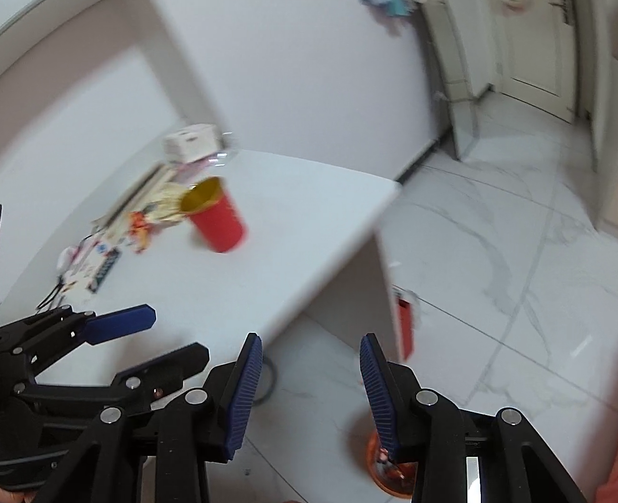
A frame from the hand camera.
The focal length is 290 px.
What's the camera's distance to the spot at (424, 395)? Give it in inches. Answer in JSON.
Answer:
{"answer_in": 2.9}
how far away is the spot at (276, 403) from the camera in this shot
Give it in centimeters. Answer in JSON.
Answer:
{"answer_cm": 92.5}
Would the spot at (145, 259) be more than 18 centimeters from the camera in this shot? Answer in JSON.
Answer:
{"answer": true}
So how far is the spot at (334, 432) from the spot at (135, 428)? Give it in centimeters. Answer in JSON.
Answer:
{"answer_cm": 91.0}
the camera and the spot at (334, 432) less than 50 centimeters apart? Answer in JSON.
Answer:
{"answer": false}
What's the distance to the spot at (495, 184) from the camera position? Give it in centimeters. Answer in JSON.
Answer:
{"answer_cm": 128.9}
